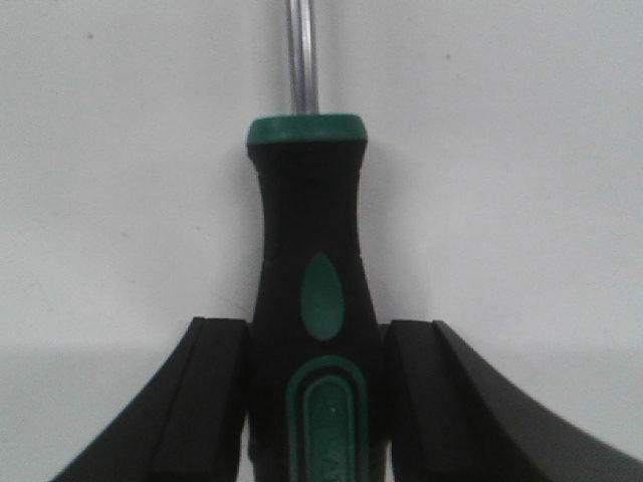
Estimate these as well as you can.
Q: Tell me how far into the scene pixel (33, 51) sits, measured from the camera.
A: around 11.5 centimeters
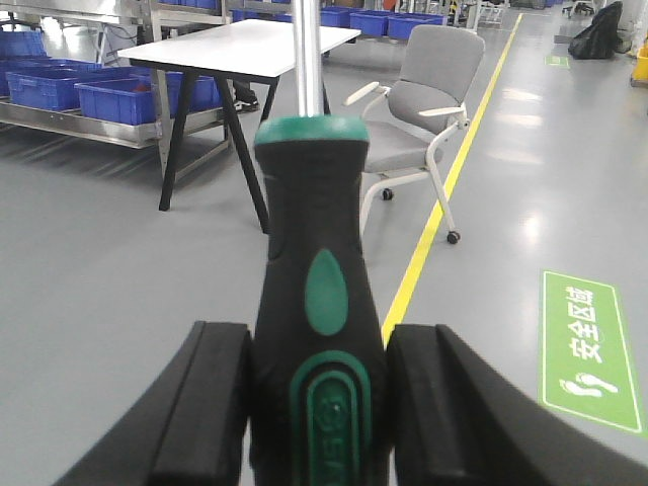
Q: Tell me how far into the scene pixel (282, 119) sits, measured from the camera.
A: around 10.6 centimeters
